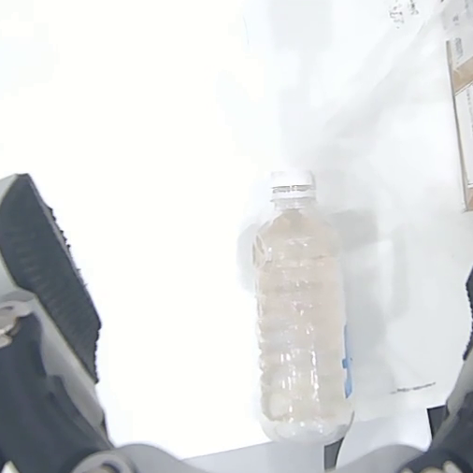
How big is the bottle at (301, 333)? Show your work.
Physical span ≈ 17.3 cm
Endpoints: (288, 172), (310, 442)
Span in pixels = √((310 − 288)² + (442 − 172)²) = 271 px
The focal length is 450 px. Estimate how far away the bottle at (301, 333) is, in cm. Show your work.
Depth = focal length × physical span ÷ span in pixels = 450 × 17.3 ÷ 271 = 28.7 cm
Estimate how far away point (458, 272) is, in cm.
35.3
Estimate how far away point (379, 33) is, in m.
0.356
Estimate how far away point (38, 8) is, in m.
0.341
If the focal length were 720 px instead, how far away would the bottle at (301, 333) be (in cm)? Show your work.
Depth = focal length × physical span ÷ span in pixels = 720 × 17.3 ÷ 271 = 46.0 cm
